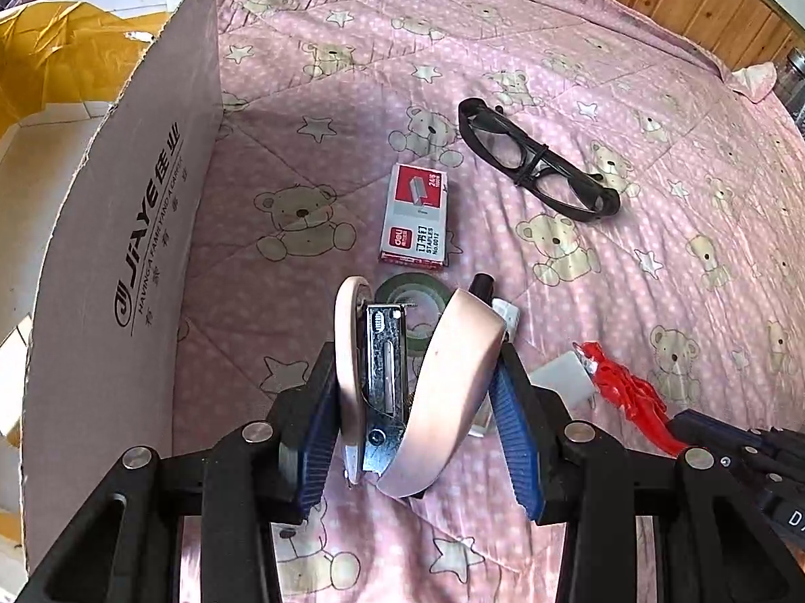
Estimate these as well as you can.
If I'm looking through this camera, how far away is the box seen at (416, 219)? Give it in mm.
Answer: 253 mm.
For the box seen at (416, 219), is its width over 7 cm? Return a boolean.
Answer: False
